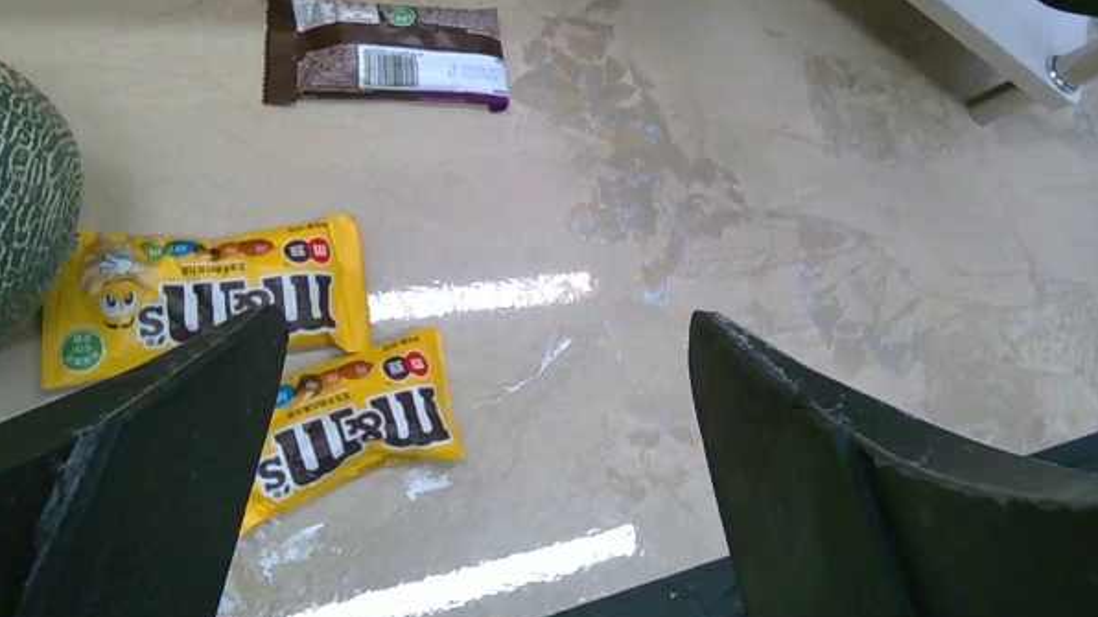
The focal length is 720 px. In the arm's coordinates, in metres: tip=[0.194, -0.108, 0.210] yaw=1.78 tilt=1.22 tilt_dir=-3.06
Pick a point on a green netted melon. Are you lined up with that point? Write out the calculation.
Green netted melon: at (2, 166)
Where the gripper would land if lowered vertically: (359, 403)
Offset right in the picture ≈ -0.122 m
Offset up in the picture ≈ 0.058 m
Picture right, in the arm's axes = (cos(yaw), sin(yaw)) = (cos(1.78), sin(1.78)) = (-0.208, 0.978)
Picture up, in the arm's axes = (-sin(yaw), cos(yaw)) = (-0.978, -0.208)
Move = offset right · picture right + offset up · picture up = -0.122 · (-0.208, 0.978) + 0.058 · (-0.978, -0.208) = (-0.031, -0.131) m
New position = tip + move = (0.194, -0.108) + (-0.031, -0.131) = (0.163, -0.239) m
Distance to move = √((-0.031)² + (-0.131)²) = 0.135 m
Lined up (within 0.02 m)? 0.135 ≥ 0.02, so no
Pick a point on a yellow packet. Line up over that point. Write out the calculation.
Yellow packet: at (129, 299)
Where the gripper would land if lowered vertically: (359, 403)
Offset right in the picture ≈ -0.094 m
Offset up in the picture ≈ 0.037 m
Picture right, in the arm's axes = (cos(yaw), sin(yaw)) = (cos(1.78), sin(1.78)) = (-0.208, 0.978)
Picture up, in the arm's axes = (-sin(yaw), cos(yaw)) = (-0.978, -0.208)
Move = offset right · picture right + offset up · picture up = -0.094 · (-0.208, 0.978) + 0.037 · (-0.978, -0.208) = (-0.017, -0.100) m
New position = tip + move = (0.194, -0.108) + (-0.017, -0.100) = (0.177, -0.208) m
Distance to move = √((-0.017)² + (-0.100)²) = 0.101 m
Lined up before moving (within 0.02 m)? 0.101 ≥ 0.02, so no
